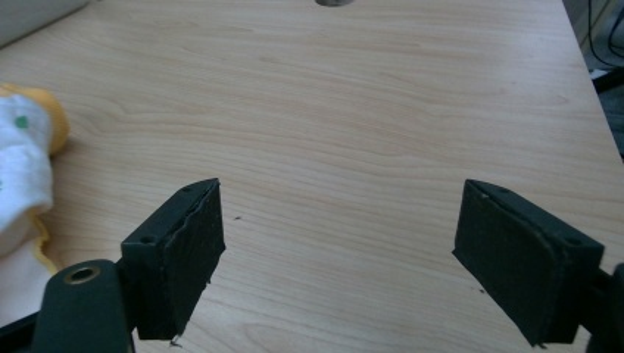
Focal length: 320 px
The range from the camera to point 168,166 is 21.6 cm.
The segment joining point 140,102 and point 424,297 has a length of 26.1 cm.
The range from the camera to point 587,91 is 24.0 cm.
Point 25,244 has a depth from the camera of 16.7 cm.
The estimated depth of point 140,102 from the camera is 27.0 cm.
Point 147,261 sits 6.3 cm from the camera.
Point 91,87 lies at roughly 29.1 cm from the camera.
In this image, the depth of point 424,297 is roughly 14.7 cm.
